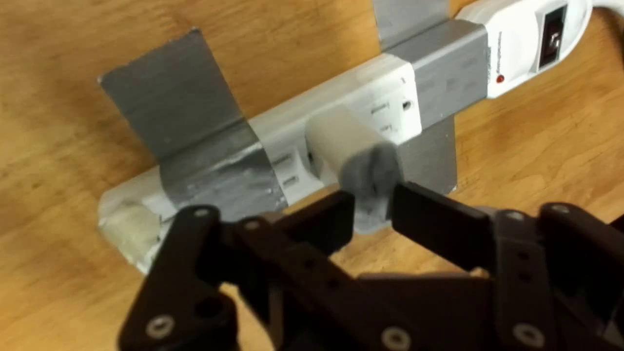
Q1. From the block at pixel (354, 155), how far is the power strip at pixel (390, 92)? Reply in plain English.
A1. The distance is about 63 mm.

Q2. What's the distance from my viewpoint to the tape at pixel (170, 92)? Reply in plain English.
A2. About 161 mm from the camera.

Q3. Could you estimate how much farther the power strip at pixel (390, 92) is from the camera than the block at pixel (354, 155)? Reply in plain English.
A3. 46 mm more distance.

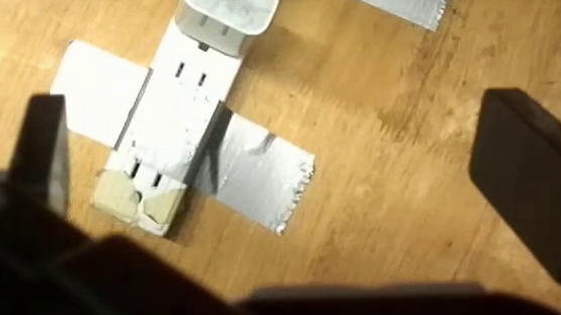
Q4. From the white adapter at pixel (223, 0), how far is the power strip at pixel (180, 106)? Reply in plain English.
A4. The distance is about 68 mm.

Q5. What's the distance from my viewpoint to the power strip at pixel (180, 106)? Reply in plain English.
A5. About 378 mm from the camera.

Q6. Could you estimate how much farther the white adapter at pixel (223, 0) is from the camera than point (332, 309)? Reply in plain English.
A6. 238 mm more distance.

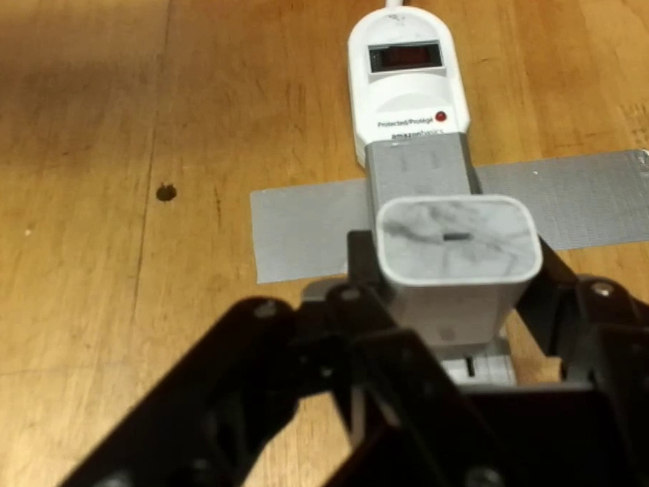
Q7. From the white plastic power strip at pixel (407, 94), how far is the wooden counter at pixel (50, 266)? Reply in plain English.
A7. The distance is about 176 mm.

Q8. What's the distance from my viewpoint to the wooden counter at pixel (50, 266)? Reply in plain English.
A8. About 248 mm from the camera.

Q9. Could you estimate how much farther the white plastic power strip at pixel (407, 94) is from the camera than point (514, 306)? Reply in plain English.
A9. 82 mm more distance.

